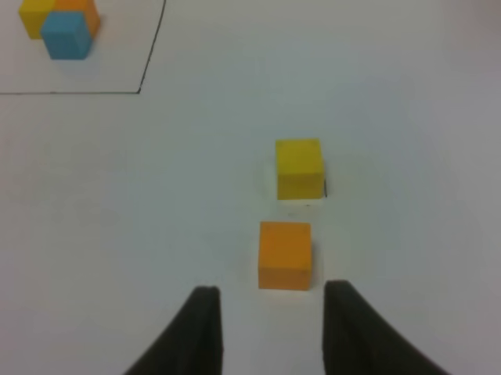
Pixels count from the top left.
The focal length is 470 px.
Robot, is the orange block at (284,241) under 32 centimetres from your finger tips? Yep.
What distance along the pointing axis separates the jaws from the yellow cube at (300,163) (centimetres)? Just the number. 29
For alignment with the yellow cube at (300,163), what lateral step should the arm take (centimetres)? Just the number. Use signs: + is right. 4
